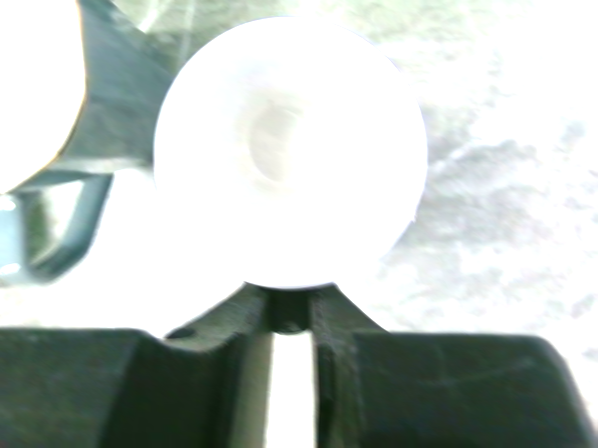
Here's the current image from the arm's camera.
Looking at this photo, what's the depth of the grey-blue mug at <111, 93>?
11.9 centimetres.

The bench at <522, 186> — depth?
22.4 centimetres.

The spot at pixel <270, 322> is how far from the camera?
11.3 centimetres.

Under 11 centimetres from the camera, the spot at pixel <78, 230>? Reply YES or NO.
NO.

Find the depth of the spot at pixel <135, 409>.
3.6 centimetres.

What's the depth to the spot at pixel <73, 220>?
16.6 centimetres.

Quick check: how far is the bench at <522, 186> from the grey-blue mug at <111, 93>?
22.4 centimetres.

